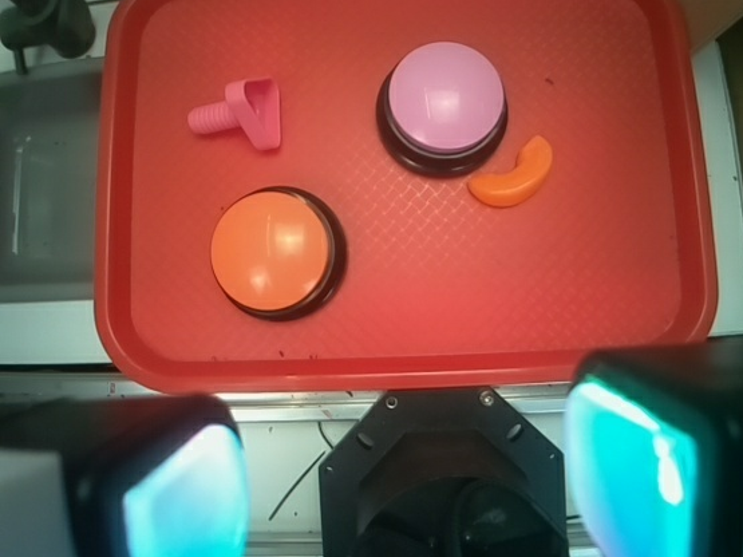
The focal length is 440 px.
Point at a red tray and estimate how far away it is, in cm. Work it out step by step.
Location: (462, 291)
Edges: (99, 178), (704, 159)
Size in the image = sqrt((704 - 99)**2 + (178 - 159)**2) = 605 px
Physical size ~ 41.4 cm
Distance = focal length * physical size / size in the image = 440 * 41.4 / 605 = 30.1 cm
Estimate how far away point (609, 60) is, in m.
0.31
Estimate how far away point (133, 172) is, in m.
0.30
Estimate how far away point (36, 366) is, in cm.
30.4
